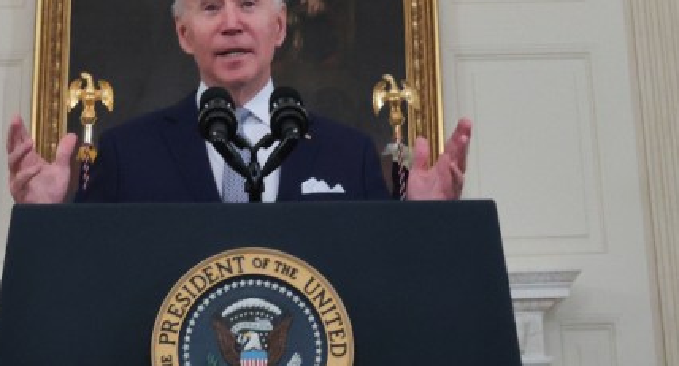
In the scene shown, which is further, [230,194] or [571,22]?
[571,22]

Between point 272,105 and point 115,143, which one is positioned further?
point 115,143

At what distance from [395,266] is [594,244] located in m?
3.39

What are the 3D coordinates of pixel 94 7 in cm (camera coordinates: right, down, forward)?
(-103, -74, 514)

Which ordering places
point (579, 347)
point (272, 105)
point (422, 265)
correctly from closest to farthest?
point (422, 265) < point (272, 105) < point (579, 347)

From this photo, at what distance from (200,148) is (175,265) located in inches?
52.2

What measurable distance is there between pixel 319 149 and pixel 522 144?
2.34 metres

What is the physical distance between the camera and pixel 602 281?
197 inches

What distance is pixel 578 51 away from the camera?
526cm

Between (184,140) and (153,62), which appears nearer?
(184,140)

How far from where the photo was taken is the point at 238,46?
3100mm

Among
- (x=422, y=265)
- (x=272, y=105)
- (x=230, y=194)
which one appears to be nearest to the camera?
(x=422, y=265)

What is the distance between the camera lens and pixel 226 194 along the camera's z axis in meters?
2.99

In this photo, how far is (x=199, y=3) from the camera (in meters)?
3.05

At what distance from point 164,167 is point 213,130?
3.22 ft

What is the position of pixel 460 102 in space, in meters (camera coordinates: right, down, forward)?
(0.51, -0.34, 5.17)

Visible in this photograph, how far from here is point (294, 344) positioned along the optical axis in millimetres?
1713

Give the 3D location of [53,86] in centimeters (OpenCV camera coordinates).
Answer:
(-118, -40, 500)

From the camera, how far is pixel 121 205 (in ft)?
5.92

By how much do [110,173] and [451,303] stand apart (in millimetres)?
1412

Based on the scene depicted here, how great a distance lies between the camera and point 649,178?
509 cm

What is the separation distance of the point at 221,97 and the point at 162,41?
3.15m

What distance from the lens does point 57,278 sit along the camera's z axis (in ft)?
5.78
